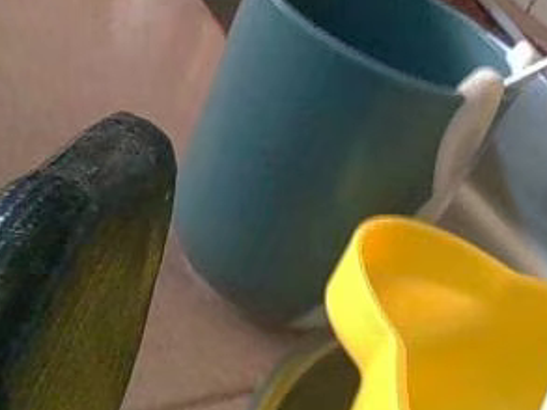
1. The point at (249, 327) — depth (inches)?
Estimated at 9.3 in.
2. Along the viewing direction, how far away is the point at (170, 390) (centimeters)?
About 20.7 cm from the camera.
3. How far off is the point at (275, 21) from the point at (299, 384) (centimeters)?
My estimate is 8.8 cm.
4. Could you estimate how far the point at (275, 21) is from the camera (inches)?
That's 7.4 in.
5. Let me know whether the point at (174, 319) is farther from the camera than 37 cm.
no
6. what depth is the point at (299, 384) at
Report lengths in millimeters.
177 mm.
